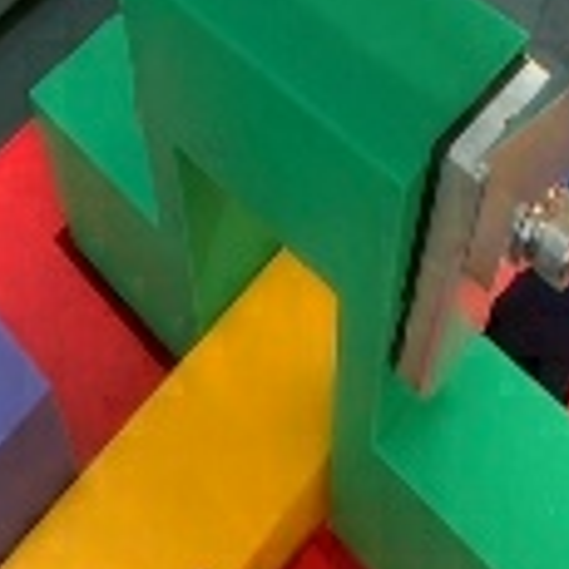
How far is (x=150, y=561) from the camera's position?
0.16m

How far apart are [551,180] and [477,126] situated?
12 mm

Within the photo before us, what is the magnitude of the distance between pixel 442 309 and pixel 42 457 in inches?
3.27

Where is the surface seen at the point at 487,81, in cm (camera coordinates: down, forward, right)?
(-2.2, 11.5, 2.9)

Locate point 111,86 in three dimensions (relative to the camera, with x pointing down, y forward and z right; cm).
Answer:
(-3.7, 19.5, -4.3)

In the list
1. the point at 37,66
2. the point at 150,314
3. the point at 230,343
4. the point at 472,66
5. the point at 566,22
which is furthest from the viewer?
the point at 37,66

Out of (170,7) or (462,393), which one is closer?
(170,7)

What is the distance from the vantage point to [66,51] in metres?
0.34

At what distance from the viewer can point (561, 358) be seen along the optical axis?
201mm

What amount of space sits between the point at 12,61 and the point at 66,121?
6.43 inches

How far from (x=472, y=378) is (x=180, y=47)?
0.246 ft

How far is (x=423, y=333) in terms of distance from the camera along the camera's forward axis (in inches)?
5.06

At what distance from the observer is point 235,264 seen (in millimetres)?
188

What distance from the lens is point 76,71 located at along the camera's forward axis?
198 mm

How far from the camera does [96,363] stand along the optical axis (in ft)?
0.69

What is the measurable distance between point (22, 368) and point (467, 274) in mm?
84

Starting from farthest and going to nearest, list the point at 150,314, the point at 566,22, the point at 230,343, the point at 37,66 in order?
the point at 37,66
the point at 150,314
the point at 230,343
the point at 566,22

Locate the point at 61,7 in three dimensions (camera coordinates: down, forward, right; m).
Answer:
(-0.093, 0.350, -0.100)

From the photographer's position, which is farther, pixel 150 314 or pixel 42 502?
pixel 150 314

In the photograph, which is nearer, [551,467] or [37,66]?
[551,467]

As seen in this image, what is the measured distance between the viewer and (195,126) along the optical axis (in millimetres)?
141

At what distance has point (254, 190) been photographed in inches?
5.33

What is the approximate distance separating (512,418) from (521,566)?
0.90 inches
